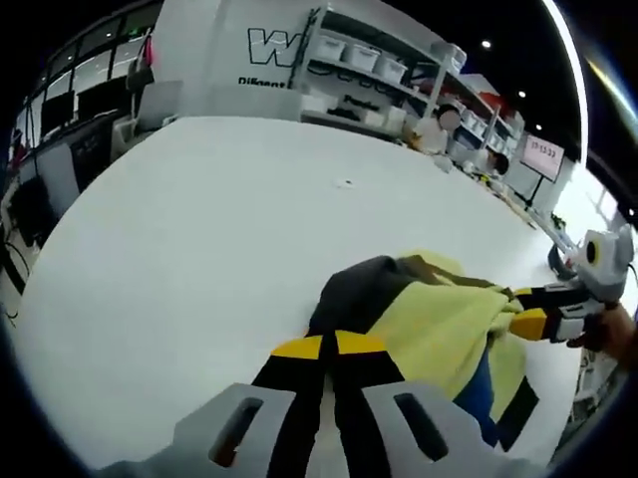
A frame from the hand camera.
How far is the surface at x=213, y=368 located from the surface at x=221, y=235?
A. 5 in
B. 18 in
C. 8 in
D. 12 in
A. 5 in
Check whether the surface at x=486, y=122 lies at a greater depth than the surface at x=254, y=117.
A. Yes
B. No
A. Yes
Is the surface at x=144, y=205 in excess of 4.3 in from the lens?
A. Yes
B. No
A. Yes
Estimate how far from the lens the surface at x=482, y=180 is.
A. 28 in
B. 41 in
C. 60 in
B. 41 in
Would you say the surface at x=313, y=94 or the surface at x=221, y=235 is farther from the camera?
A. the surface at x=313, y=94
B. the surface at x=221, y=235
A. the surface at x=313, y=94
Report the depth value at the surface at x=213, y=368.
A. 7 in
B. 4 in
B. 4 in
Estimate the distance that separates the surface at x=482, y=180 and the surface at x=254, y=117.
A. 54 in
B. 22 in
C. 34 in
A. 54 in
